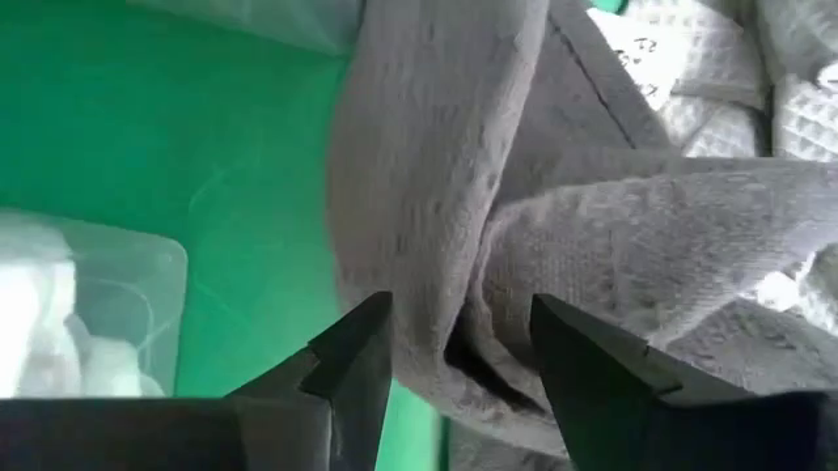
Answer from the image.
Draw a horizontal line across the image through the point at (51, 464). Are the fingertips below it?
No
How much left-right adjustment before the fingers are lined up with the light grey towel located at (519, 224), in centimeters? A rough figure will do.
Right 2 cm
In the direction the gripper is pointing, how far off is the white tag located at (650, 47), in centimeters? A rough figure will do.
About 12 cm
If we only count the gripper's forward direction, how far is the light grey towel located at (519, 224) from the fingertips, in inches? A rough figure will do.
About 1 in
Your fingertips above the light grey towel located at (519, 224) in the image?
No
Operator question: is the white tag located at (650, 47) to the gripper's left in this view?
No
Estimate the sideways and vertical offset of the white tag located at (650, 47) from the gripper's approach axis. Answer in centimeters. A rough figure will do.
Right 9 cm, up 7 cm
